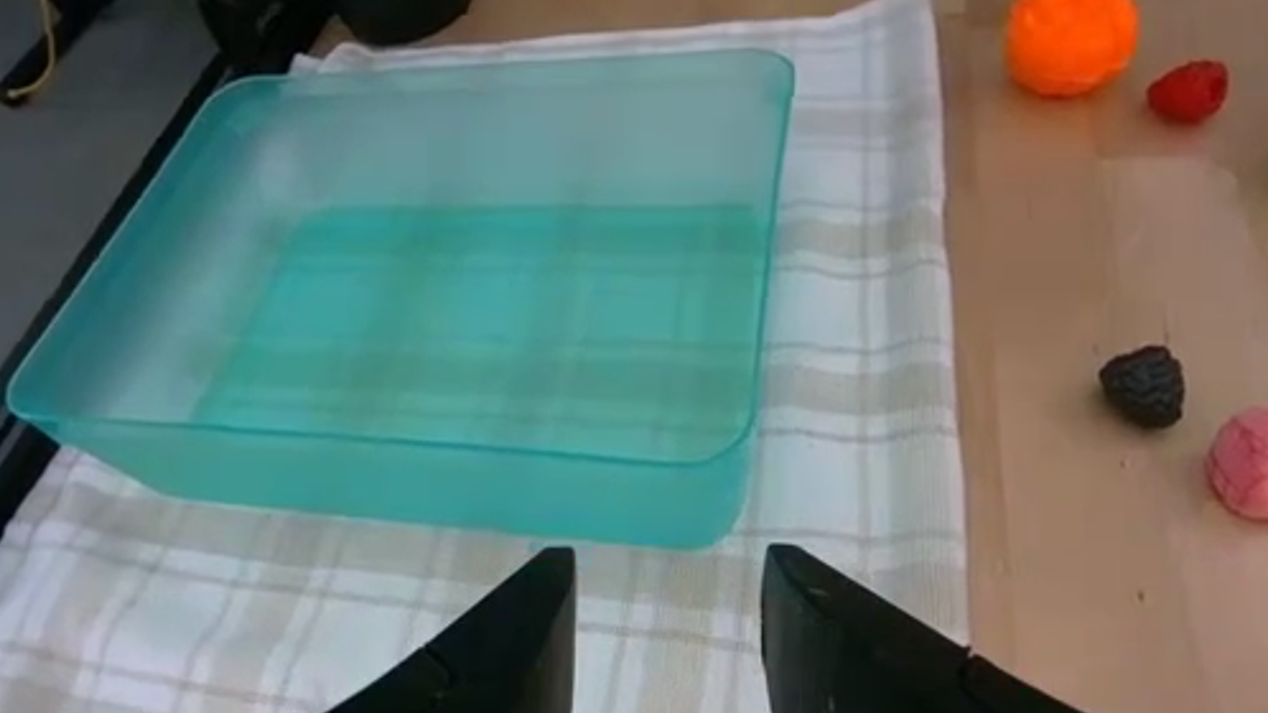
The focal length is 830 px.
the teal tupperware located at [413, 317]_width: 25.6 cm.
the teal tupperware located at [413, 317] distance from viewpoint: 35.7 cm.
